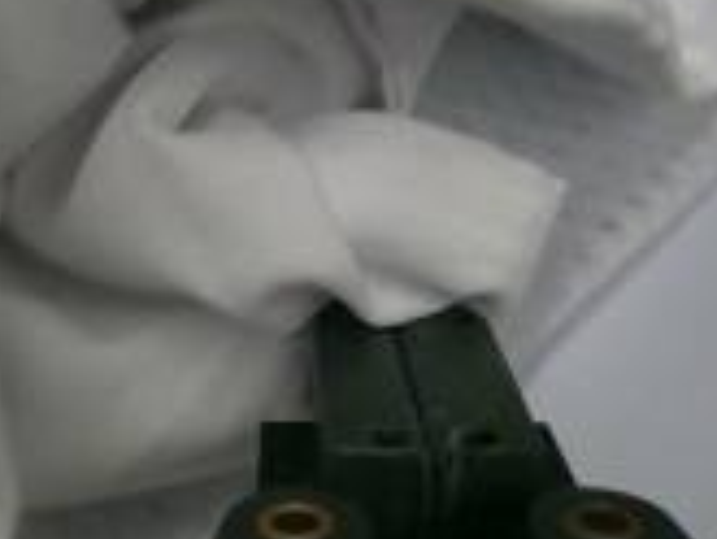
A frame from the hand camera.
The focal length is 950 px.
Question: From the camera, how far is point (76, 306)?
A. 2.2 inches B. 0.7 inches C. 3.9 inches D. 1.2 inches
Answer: C. 3.9 inches

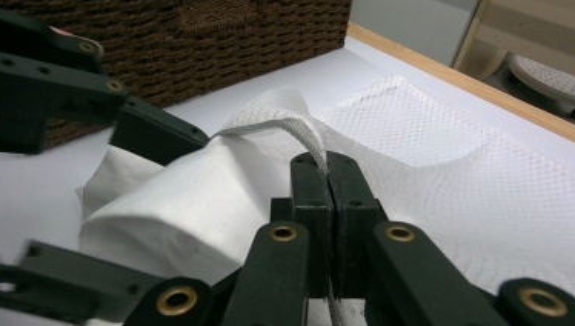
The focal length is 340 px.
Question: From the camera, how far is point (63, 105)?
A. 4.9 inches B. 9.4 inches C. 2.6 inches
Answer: A. 4.9 inches

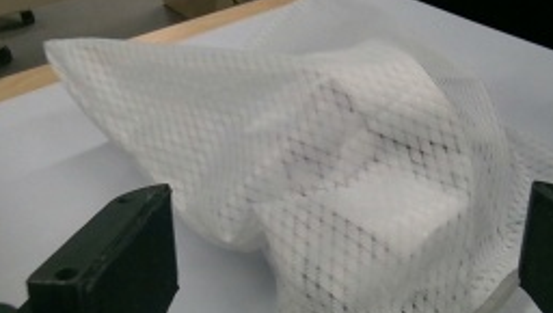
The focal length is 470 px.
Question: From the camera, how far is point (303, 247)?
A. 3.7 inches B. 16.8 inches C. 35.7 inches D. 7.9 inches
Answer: D. 7.9 inches

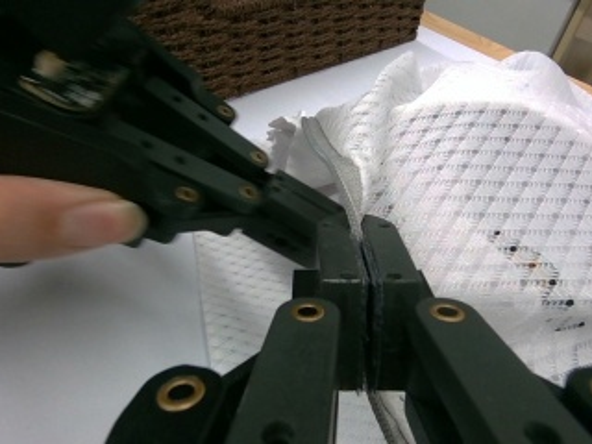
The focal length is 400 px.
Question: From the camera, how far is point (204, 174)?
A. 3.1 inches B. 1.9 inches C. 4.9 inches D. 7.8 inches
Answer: C. 4.9 inches

